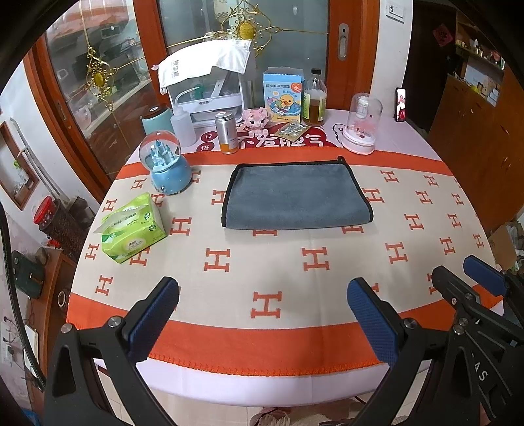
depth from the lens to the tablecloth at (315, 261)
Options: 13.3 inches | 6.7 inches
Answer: 13.3 inches
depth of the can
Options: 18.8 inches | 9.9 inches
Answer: 18.8 inches
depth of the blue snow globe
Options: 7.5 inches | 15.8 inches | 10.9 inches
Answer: 15.8 inches
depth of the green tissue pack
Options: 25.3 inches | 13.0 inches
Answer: 13.0 inches
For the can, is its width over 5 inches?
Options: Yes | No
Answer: No
